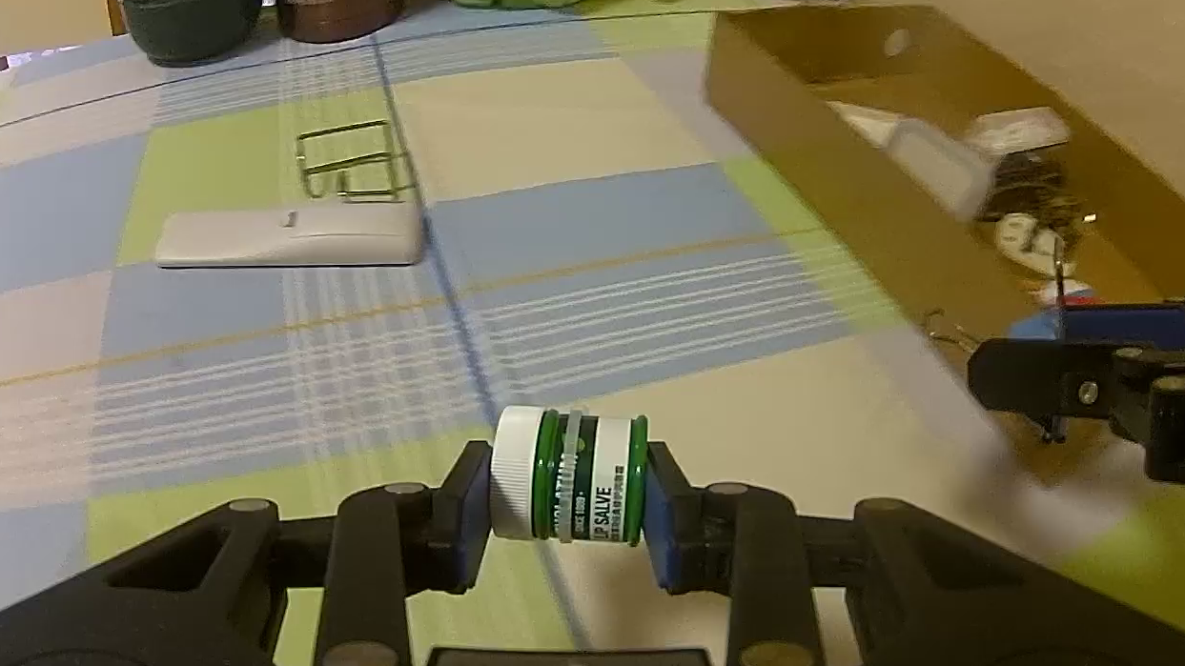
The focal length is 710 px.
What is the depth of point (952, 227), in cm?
28.1
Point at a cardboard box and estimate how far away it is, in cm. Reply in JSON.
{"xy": [777, 68], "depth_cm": 37.6}
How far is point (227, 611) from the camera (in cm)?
6.6
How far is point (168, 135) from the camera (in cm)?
42.4
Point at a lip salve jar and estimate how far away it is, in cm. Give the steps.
Location: (565, 476)
Edge pixels: (564, 541), (572, 411)
Size in pixels = √((572 − 564)² + (541 − 411)²) = 130 px
Actual size ≈ 2.7 cm
Depth = focal length × actual size ÷ size in pixels = 710 × 2.7 ÷ 130 = 14.7 cm
